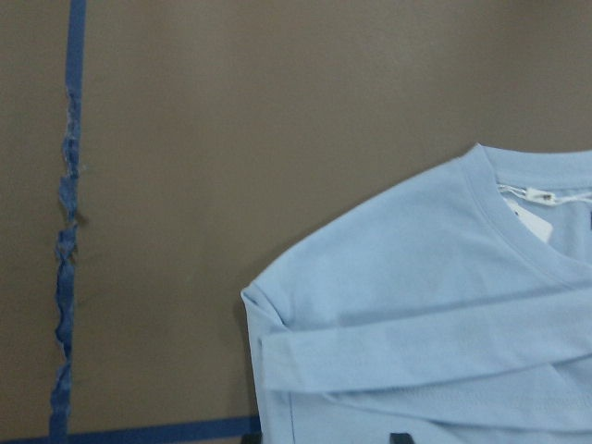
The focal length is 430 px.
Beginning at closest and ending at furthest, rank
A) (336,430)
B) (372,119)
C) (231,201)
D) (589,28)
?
(336,430) < (231,201) < (372,119) < (589,28)

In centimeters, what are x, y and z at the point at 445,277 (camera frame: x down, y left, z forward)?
(3.2, -8.8, 25.4)

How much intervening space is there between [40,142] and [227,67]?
121 millimetres

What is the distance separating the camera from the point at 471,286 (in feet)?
0.835

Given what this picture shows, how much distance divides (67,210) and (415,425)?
0.228 metres

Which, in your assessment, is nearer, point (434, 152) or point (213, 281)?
point (213, 281)

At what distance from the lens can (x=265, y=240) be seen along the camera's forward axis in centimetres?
25.2

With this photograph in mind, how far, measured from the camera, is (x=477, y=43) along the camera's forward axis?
296 millimetres

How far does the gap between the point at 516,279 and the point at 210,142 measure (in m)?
0.203

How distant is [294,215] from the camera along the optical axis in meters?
0.257

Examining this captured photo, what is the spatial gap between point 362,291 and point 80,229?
16.4 centimetres

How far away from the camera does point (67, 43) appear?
0.269 metres

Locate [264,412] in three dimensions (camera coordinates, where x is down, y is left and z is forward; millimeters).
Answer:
(99, 17, 228)

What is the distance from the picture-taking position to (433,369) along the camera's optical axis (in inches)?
9.36

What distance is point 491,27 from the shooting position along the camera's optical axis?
0.300 m

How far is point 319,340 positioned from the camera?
237 mm

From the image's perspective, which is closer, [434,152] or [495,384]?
[495,384]

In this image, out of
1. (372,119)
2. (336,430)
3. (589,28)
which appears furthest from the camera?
(589,28)

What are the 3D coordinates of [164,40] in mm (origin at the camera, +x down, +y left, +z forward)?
(-118, 85, 275)

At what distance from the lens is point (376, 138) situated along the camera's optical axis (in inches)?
10.75

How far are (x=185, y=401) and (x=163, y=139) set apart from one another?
0.151m

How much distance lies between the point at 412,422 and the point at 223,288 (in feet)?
0.416
